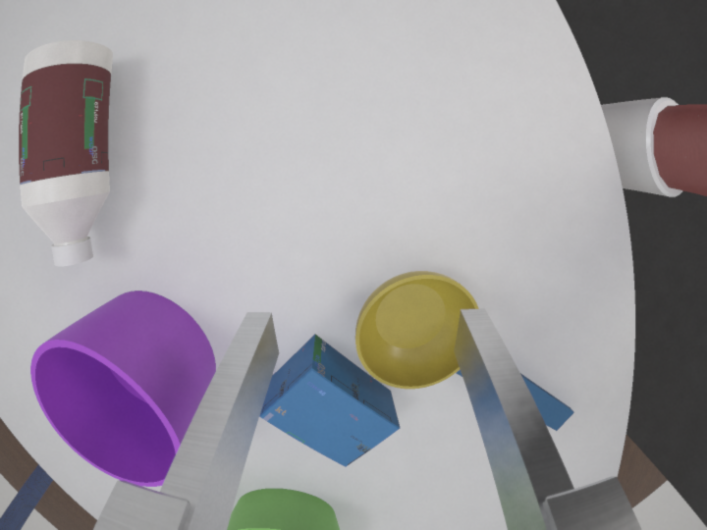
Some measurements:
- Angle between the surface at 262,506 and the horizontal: 78 degrees
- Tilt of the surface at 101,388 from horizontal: 87 degrees
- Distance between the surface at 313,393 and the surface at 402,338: 75mm
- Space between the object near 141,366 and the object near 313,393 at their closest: 40mm
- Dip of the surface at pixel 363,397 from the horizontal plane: 89 degrees
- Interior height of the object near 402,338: 28mm
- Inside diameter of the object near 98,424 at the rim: 109mm
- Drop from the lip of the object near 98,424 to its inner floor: 80mm
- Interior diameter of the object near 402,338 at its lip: 77mm
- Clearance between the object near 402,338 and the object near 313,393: 14mm
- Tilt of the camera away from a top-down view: 17 degrees
